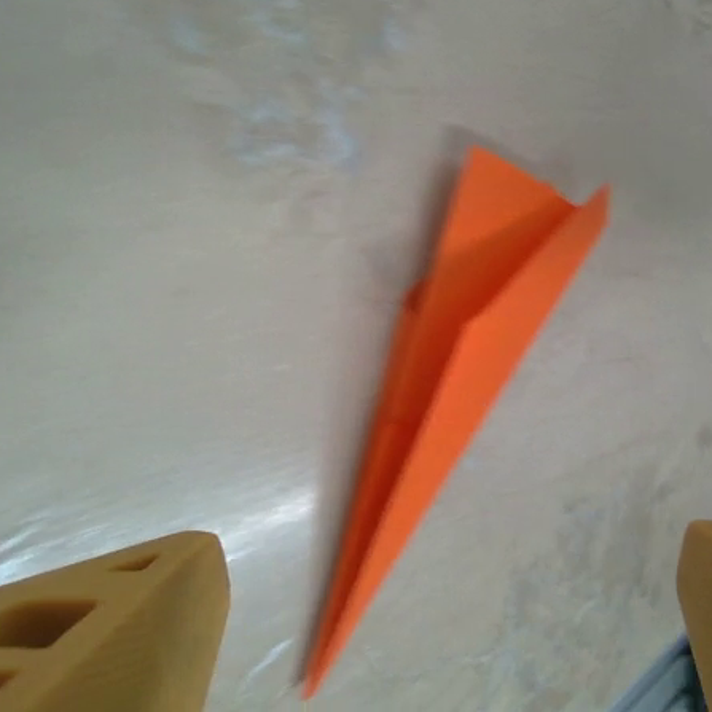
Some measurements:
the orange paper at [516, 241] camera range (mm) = 239
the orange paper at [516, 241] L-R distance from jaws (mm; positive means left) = -27
